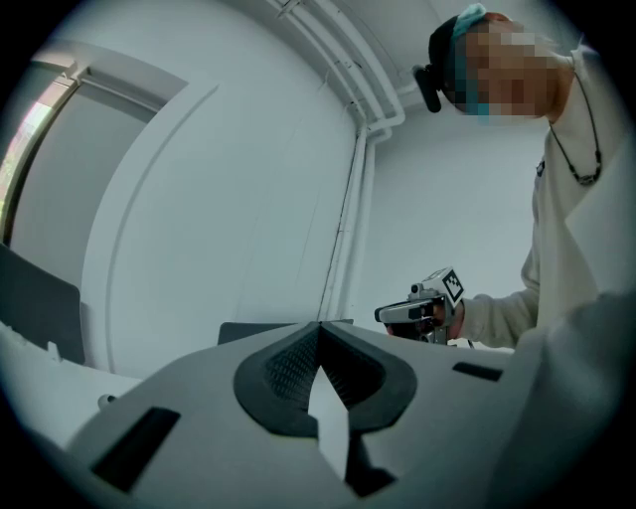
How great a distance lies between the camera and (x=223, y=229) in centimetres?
50.3

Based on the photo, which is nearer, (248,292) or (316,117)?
(248,292)

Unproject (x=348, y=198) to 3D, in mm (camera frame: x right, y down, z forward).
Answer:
(216, -386, 1047)

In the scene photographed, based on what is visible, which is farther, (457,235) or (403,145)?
(403,145)

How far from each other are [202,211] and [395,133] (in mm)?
1855

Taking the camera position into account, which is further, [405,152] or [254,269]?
[405,152]

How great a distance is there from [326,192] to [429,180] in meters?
0.812

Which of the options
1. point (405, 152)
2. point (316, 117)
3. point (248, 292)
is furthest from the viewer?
point (405, 152)

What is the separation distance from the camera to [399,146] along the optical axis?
3.867ft

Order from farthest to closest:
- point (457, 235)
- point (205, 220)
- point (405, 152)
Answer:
point (405, 152) > point (457, 235) > point (205, 220)

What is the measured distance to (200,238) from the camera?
443 mm

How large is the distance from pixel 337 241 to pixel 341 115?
1.172m

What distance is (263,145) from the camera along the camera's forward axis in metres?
0.601

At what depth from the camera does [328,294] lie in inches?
34.32

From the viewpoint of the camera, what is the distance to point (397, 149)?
118.1 cm

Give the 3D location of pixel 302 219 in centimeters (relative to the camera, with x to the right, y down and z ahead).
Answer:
(-8.6, -17.2, 79.1)

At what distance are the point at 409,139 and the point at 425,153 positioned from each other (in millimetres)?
284

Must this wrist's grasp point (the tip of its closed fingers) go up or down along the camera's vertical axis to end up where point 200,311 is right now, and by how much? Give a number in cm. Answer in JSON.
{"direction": "down", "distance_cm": 16.6}

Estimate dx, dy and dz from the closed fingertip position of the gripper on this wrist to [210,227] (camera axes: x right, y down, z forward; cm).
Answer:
(-39.8, -14.0, 35.7)

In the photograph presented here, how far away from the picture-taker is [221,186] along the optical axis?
19.09 inches

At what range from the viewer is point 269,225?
650mm

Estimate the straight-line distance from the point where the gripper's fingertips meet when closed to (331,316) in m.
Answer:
0.790

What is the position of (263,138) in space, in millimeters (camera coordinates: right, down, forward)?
(-263, -541, 597)

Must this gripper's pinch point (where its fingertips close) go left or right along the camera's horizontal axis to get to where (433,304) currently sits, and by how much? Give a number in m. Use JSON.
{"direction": "right", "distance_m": 0.210}

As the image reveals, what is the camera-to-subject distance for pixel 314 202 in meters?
0.854

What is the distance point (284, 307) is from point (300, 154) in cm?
84.0

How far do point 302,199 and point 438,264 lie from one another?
0.884m
